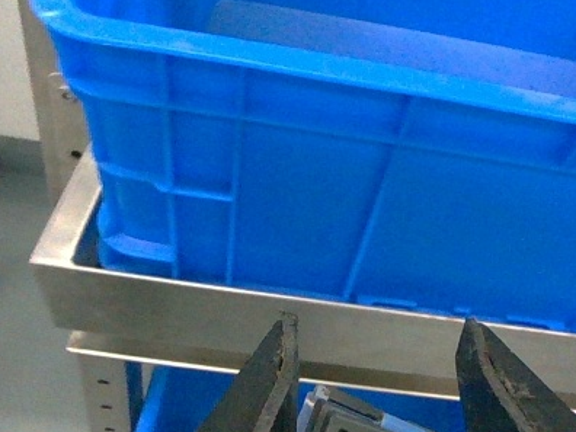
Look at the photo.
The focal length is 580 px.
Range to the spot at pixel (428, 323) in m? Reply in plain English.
Depth: 0.312 m.
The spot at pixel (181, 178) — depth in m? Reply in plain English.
Estimated at 0.254 m.
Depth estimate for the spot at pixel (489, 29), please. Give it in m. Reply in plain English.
Looks like 0.514 m.
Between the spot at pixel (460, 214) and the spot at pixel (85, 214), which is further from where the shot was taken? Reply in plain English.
The spot at pixel (85, 214) is deeper.
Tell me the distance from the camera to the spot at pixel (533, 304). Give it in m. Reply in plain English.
Its depth is about 0.307 m.
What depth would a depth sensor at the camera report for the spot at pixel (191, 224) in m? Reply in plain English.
It's 0.276 m away.
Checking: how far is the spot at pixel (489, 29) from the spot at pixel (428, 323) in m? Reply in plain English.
It comes to 0.321 m.
